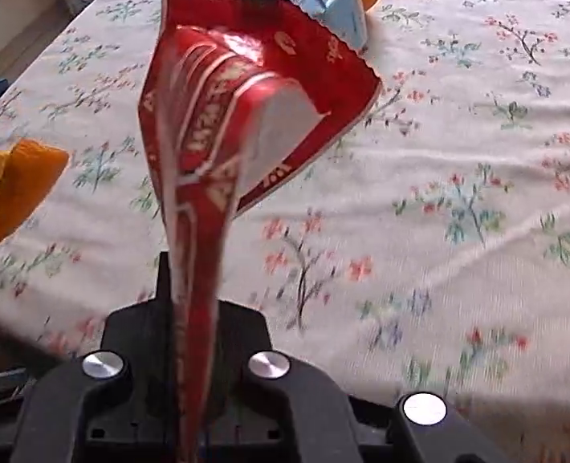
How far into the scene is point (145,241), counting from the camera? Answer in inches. 9.0 in
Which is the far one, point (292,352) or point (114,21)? Point (114,21)
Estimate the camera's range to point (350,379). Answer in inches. 6.8 in
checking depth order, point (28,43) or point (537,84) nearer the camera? Point (537,84)
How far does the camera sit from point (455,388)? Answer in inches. 6.4 in
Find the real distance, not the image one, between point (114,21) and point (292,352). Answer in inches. 14.0 in
